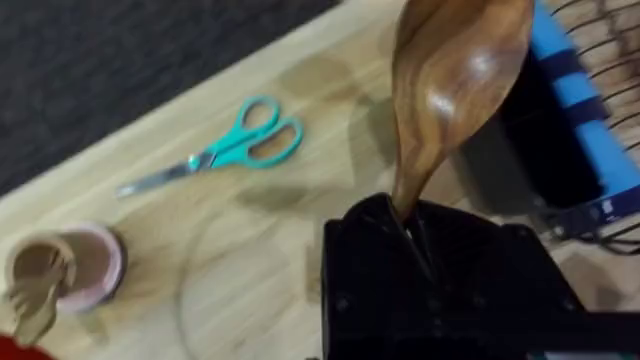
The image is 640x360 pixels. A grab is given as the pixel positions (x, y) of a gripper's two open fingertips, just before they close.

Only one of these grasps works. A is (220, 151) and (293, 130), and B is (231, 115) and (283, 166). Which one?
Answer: B

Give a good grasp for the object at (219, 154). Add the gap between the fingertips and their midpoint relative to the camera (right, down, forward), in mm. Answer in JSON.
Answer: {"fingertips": [[220, 124], [277, 176]], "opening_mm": 88, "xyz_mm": [-76, -37, 400]}

